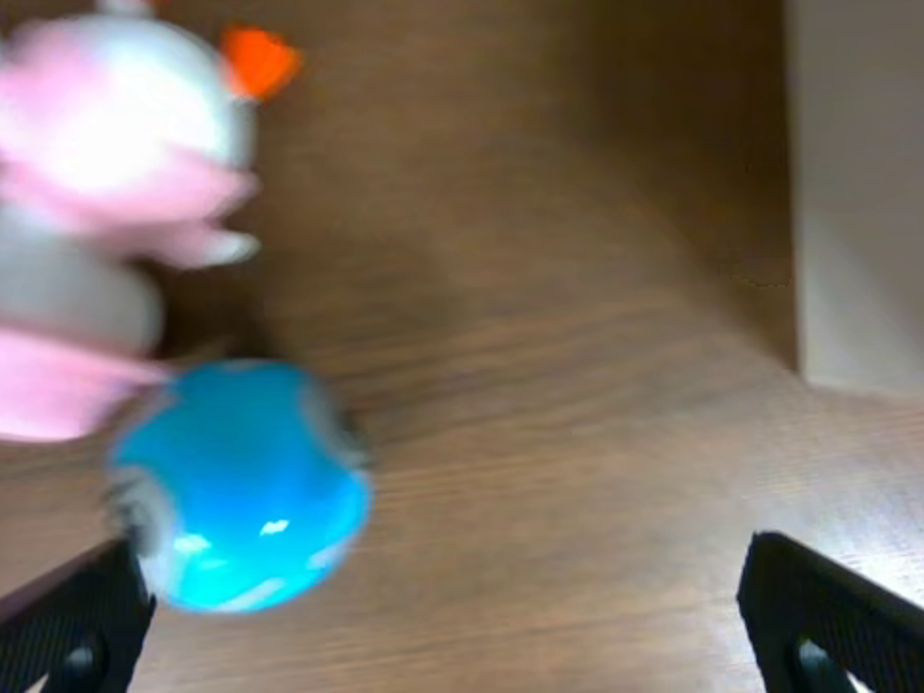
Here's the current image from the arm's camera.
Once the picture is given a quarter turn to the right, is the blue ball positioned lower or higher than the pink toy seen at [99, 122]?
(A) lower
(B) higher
A
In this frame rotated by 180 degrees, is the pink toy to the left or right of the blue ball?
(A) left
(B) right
B
